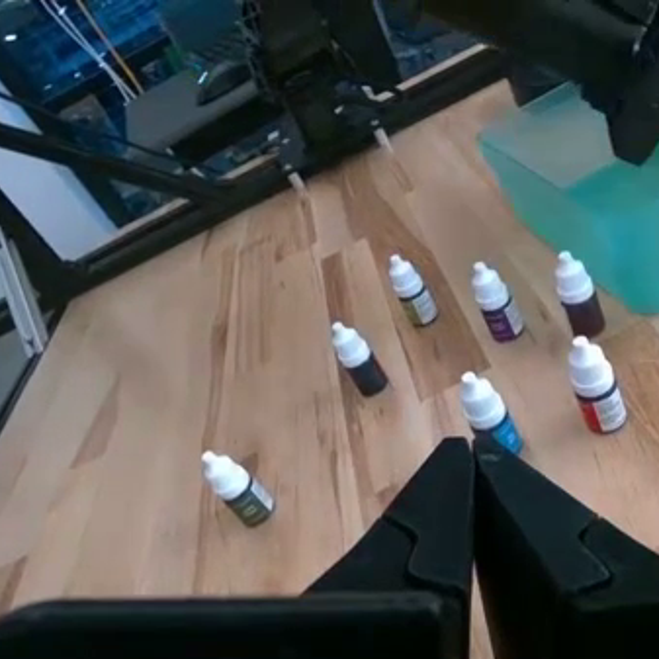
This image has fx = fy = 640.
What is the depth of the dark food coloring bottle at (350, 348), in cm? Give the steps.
Physical span ≈ 4.7 cm
Endpoints: (335, 322), (376, 391)
Apparent span = √((376 − 335)² + (391 − 322)²) = 80 px
Distance from the camera = focal length × physical span / apparent span = 640 × 4.7 / 80 = 37.6 cm
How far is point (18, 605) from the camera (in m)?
0.363
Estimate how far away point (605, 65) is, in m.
0.331
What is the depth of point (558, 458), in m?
0.287
